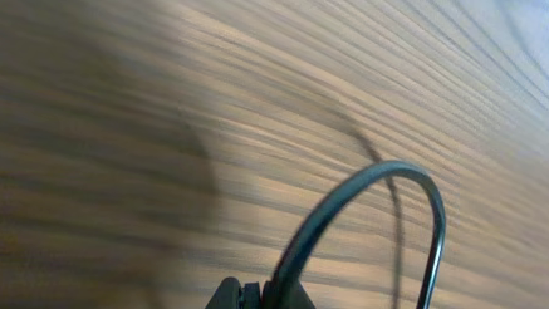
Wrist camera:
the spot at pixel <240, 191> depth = 132 mm
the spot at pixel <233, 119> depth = 134 mm
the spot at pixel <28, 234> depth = 94 mm
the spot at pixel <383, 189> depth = 176 mm
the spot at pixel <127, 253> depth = 108 mm
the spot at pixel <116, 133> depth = 110 mm
